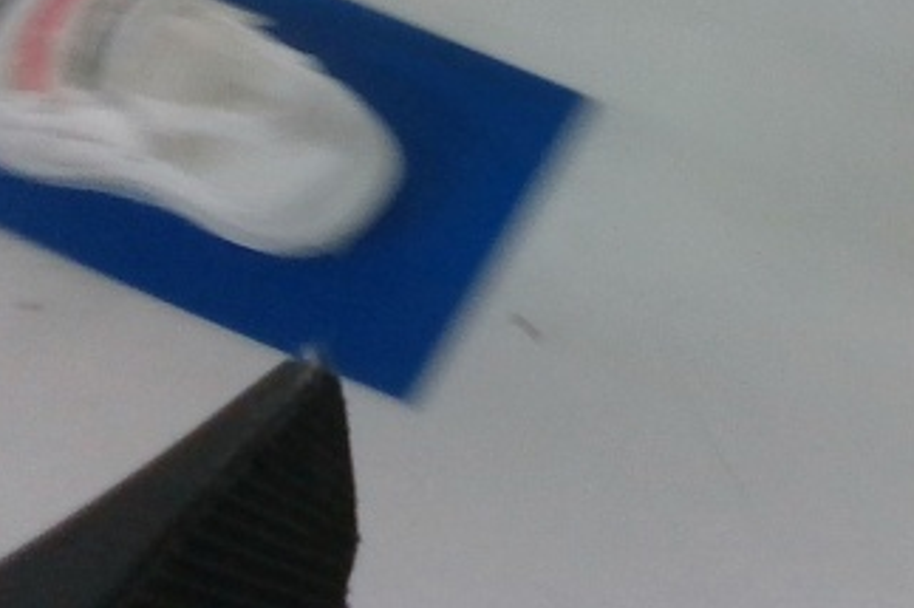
To bring the tool in line with the shoe at x=148, y=111, nudge it left.
Along where the gripper points, the separation between its tips and the shoe at x=148, y=111 is 188 millimetres.
